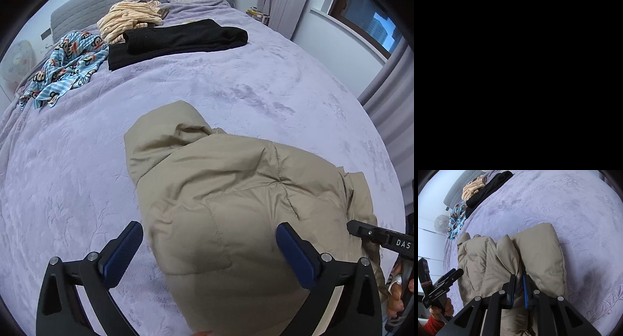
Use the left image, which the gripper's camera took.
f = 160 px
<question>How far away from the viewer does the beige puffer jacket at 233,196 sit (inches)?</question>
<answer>5.0 inches.</answer>
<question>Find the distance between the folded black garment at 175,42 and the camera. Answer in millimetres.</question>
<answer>It's roughly 369 millimetres from the lens.</answer>
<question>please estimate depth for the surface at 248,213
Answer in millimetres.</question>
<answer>Looks like 119 millimetres.</answer>
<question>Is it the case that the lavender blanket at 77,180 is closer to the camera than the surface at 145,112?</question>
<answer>Yes.</answer>
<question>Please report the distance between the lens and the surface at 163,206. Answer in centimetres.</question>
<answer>The camera is 12.7 centimetres from the surface at 163,206.</answer>
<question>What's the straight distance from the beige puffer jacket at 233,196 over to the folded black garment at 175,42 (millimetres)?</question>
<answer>Straight line: 523 millimetres.</answer>
